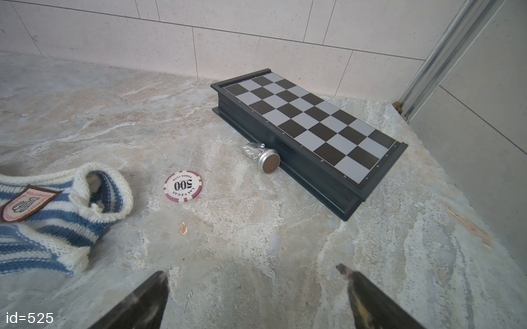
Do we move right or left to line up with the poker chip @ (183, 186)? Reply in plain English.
I'd say left.
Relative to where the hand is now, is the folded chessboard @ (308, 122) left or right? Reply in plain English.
My answer: right.
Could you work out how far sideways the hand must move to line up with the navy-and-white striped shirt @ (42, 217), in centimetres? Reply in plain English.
Close to 18.4 centimeters left.
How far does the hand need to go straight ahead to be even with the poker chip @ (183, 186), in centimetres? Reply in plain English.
11.7 centimeters more.
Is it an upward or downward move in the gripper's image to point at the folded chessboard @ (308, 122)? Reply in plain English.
The gripper should go up.
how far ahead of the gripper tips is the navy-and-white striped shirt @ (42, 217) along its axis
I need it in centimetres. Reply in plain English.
That'd be 7.0 centimeters.
